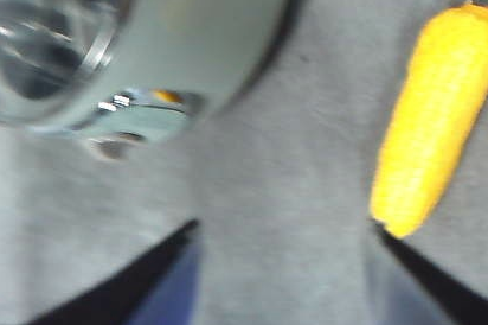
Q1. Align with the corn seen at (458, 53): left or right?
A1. right

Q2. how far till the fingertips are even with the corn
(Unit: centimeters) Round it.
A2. 17 cm

